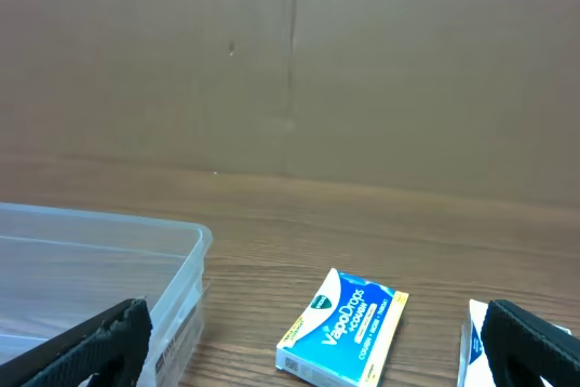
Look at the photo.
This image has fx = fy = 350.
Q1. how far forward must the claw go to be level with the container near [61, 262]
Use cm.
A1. approximately 20.4 cm

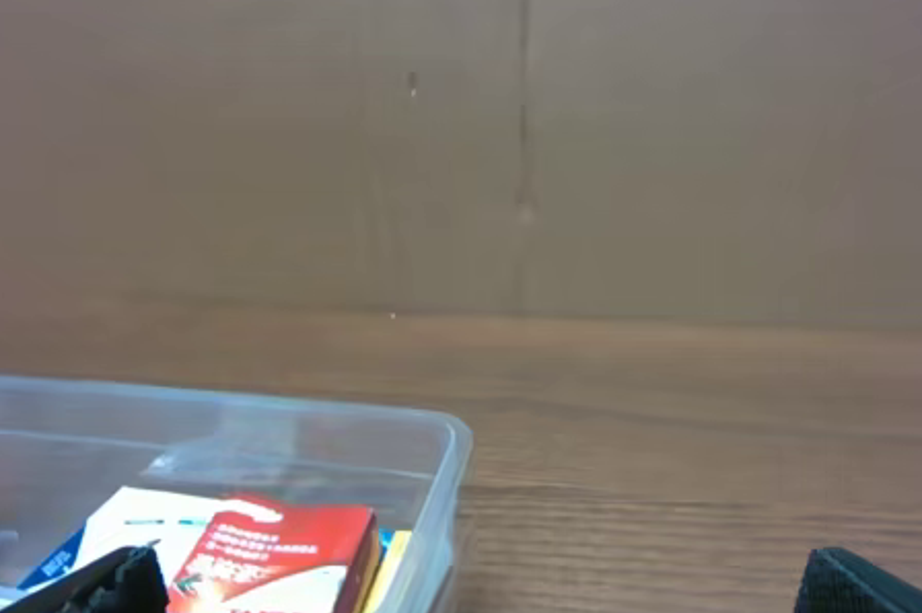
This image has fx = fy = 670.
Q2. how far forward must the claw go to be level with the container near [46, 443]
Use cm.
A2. approximately 23.3 cm

